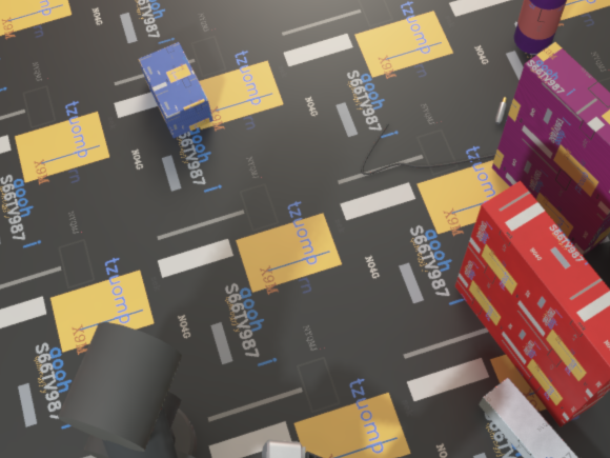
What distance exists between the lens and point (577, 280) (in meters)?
1.05

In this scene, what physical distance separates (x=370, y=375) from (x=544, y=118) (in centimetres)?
41.2

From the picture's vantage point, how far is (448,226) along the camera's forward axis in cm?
138.5

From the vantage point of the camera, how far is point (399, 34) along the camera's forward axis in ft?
4.98

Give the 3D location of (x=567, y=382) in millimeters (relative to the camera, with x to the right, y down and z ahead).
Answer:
(315, 184, 1153)

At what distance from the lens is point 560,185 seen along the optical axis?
1.27 meters

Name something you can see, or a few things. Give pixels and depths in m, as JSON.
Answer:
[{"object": "box", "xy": [176, 90], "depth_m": 1.417}]

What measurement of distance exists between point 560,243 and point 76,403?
55.4 cm

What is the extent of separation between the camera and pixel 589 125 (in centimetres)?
112.4

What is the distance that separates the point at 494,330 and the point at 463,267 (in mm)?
99

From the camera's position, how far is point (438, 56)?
1.50 meters

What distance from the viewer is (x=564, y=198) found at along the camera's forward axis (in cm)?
128.6

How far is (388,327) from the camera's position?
4.359 feet

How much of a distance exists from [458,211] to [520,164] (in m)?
0.12

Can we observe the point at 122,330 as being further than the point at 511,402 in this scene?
No

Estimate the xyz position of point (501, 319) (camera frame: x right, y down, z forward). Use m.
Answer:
(0.255, 0.118, 1.247)
